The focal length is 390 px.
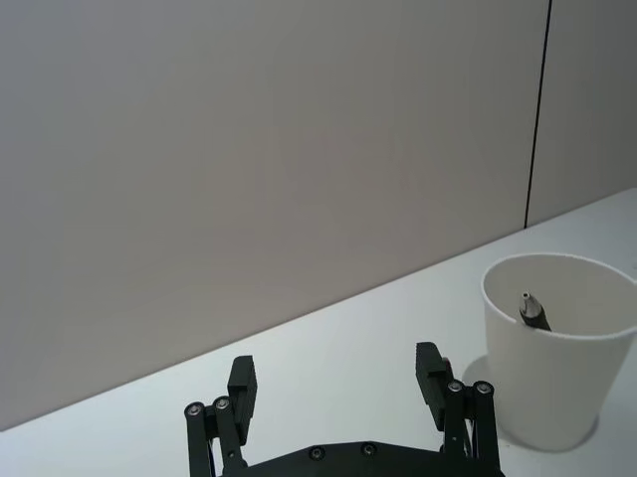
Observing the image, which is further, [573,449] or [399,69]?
[399,69]

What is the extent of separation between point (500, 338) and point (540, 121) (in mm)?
343

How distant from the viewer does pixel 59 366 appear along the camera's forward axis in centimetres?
34.3

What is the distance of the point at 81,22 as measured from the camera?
0.266 m

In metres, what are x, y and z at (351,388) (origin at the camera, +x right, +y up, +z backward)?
(0.027, -0.134, -0.337)

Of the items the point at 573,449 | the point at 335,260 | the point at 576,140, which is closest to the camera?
the point at 573,449

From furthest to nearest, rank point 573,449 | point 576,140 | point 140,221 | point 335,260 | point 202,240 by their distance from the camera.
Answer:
point 576,140 → point 335,260 → point 202,240 → point 140,221 → point 573,449

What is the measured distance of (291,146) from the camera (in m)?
0.355

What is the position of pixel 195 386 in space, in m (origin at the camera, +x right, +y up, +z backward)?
(-0.114, -0.140, -0.355)

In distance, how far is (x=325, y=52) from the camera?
336 millimetres

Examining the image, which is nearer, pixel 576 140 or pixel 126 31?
pixel 126 31

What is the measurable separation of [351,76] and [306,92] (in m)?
0.047

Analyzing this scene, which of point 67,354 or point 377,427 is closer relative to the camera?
point 377,427

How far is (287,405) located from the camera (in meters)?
0.328

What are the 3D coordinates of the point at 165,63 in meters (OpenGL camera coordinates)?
(-0.116, 0.128, -0.293)

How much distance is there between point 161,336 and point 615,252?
51.6 centimetres

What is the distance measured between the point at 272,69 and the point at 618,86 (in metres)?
0.458

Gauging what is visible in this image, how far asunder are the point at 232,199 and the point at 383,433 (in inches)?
9.05

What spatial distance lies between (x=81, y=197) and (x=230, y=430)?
24.2cm

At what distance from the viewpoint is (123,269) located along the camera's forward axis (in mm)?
335

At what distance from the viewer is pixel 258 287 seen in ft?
1.298

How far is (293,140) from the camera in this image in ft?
1.161

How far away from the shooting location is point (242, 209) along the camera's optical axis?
1.178ft
